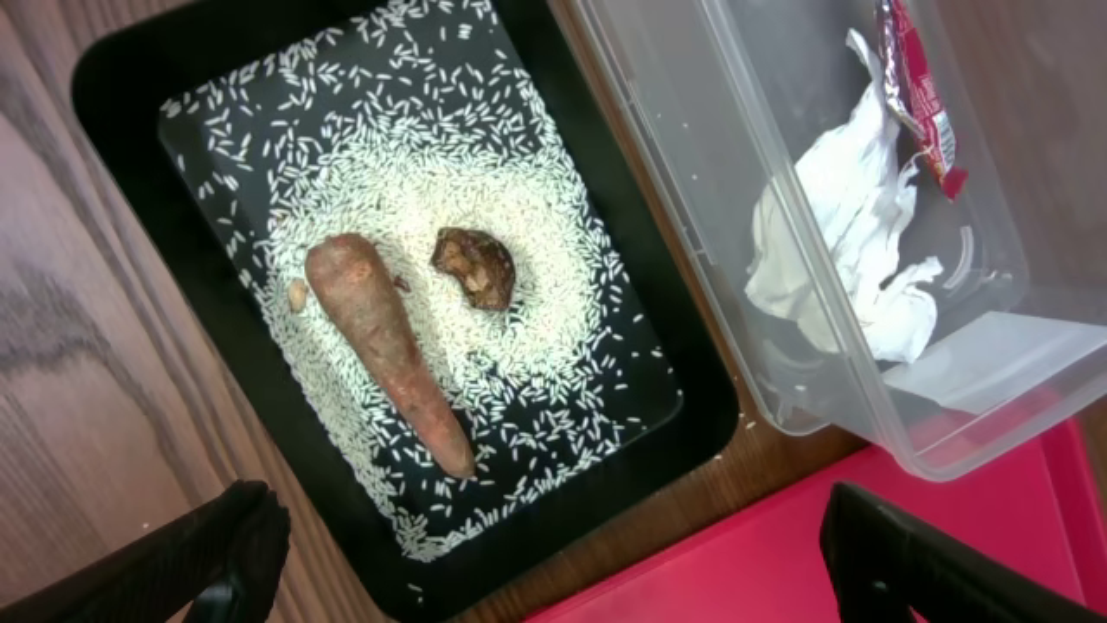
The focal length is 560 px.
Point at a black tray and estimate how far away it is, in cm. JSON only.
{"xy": [156, 59], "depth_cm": 22.7}
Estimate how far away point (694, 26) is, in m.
0.200
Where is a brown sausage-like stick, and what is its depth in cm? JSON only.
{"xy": [348, 274], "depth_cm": 23.3}
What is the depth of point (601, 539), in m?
0.297
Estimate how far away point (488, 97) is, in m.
0.273
